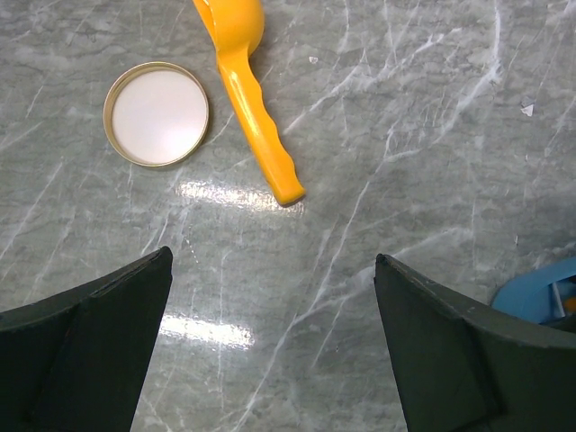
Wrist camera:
**Question:** In this wrist-cam shot, is the yellow scoop on the left or the right side of the fingers?
**Answer:** left

**Question:** Which direction, left or right, aligns the end effector with the round gold-rimmed lid?
**Answer:** left

**Question:** how far forward must the claw go to be level with the round gold-rimmed lid
**Answer:** 6.5 inches

**Question:** What's the along-axis gap between the gripper tips and the yellow scoop?
**Answer:** 6.8 inches

